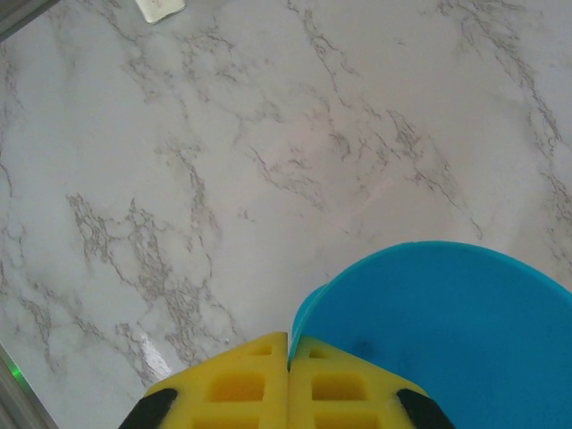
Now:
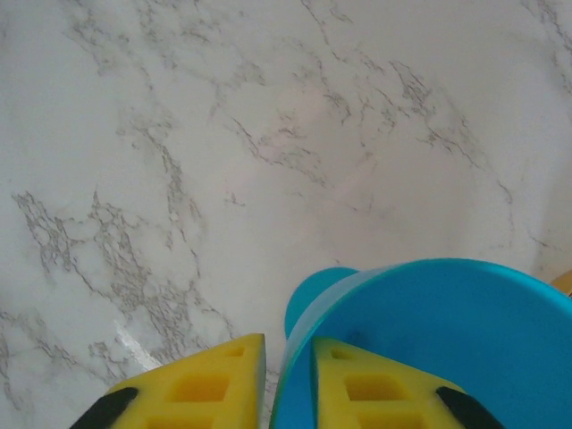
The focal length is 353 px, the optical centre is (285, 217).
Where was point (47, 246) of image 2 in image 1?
[90, 240]
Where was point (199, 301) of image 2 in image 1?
[209, 297]
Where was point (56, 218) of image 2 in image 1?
[99, 217]
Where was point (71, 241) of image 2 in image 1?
[109, 238]
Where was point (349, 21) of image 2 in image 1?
[356, 73]
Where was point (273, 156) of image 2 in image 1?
[281, 182]
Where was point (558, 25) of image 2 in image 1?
[533, 91]
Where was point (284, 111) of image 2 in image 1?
[295, 145]
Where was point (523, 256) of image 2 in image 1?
hidden
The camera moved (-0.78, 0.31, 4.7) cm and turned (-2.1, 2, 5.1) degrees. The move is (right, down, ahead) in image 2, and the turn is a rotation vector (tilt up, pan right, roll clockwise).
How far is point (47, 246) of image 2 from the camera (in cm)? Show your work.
In image 1: (90, 240)
Lens distortion: small
With the camera's turn undone = (90, 240) rotated by (2.1, -2, -5.1) degrees = (76, 245)
Parallax in x = 76 - 47 = 29 px
Pixels from centre = 76 - 285 = -209 px
Depth = (focal length · move right - pixels from centre · move ahead) / parallax = (353 · (-0.78) - (-209) · 4.7) / 29 = (-275.34 - (-982.3)) / 29 = 706.96 / 29 = 24.4 cm
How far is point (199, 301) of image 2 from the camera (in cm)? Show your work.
In image 1: (209, 297)
Lens distortion: small
With the camera's turn undone = (209, 297) rotated by (2.1, -2, -5.1) degrees = (204, 291)
Parallax in y = 291 - 301 = -10 px
Pixels from centre = 291 - 217 = 74 px
Depth = (focal length · move down - pixels from centre · move ahead) / parallax = (353 · 0.31 - 74 · 4.7) / (-10) = (109.43 - 347.8) / (-10) = -238.37 / (-10) = 23.8 cm
